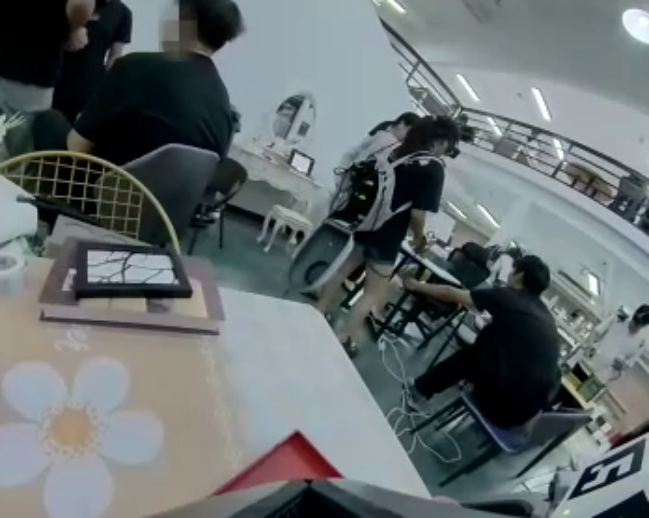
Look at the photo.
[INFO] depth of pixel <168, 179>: 75.5 centimeters.
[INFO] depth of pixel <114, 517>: 11.9 centimeters.
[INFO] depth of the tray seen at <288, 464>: 23.6 centimeters.
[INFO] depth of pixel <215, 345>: 35.2 centimeters.
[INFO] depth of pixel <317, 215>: 327.0 centimeters.
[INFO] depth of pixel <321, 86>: 296.0 centimeters.
